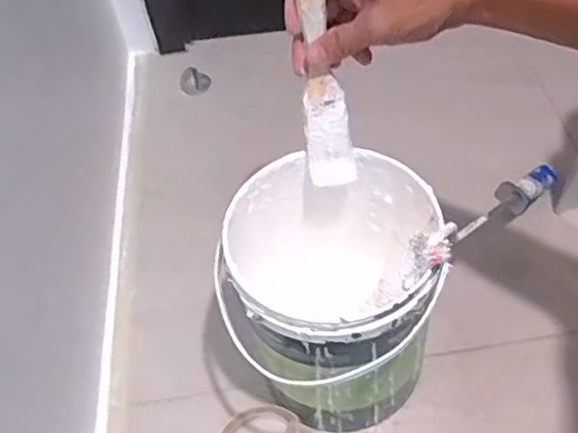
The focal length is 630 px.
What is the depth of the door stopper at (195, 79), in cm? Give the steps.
Endpoints: (180, 81), (211, 81)
Actual size ≈ 4.6 cm
Size in the image = 211 − 180 = 31 px
Distance from the camera = focal length × actual size / size in the image = 630 × 4.6 / 31 = 93.5 cm
